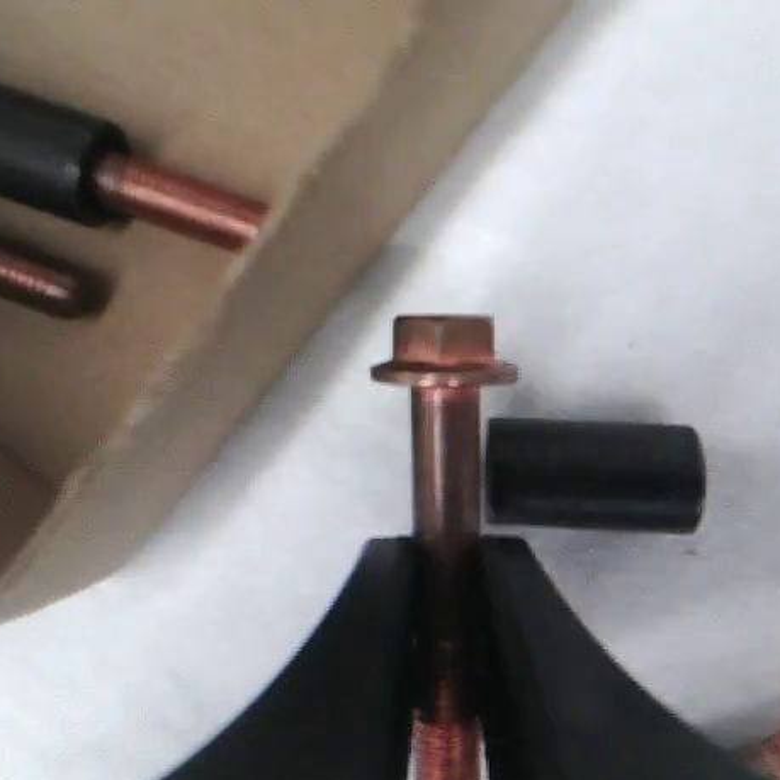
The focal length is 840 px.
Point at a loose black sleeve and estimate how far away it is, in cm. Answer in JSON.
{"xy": [593, 478], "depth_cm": 13.0}
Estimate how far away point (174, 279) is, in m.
0.149
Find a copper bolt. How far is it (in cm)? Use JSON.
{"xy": [444, 410], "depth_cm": 10.5}
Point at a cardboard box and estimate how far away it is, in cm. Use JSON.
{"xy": [214, 366], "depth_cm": 11.8}
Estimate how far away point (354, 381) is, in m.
0.150
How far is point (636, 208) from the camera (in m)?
0.149
